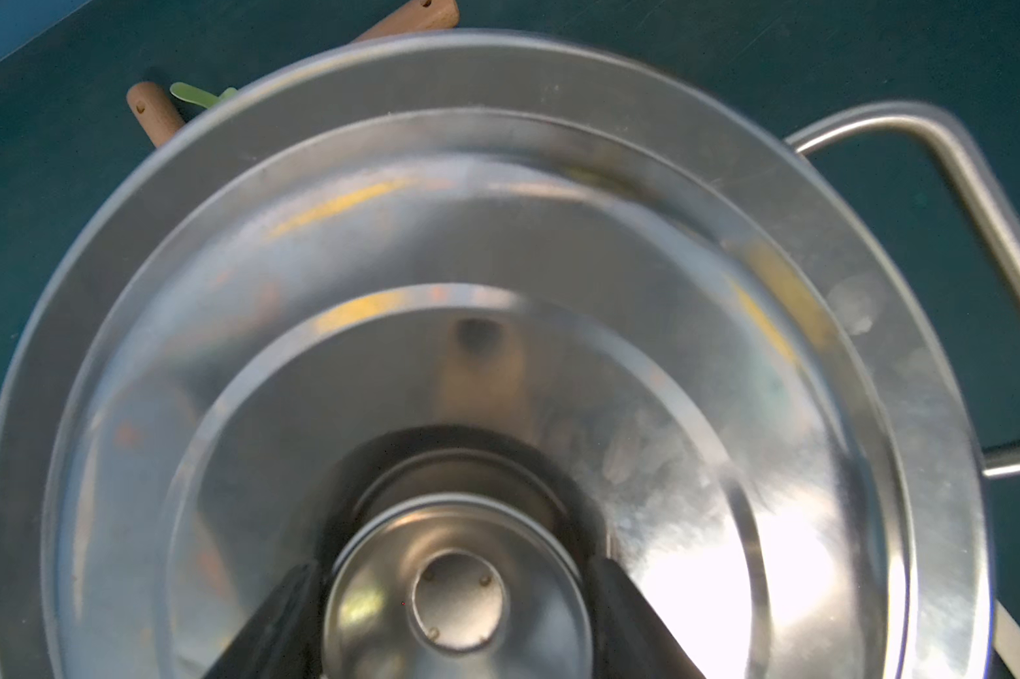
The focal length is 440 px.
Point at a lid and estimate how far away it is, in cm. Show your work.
Pixel: (195, 419)
Endpoints: (16, 355), (941, 355)
Apparent size = 941 - 16 = 925 px
Real size: about 24.3 cm
Distance from the camera = focal length * real size / apparent size = 440 * 24.3 / 925 = 11.6 cm
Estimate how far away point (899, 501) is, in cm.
11.0
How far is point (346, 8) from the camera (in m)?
0.29
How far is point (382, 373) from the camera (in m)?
0.11
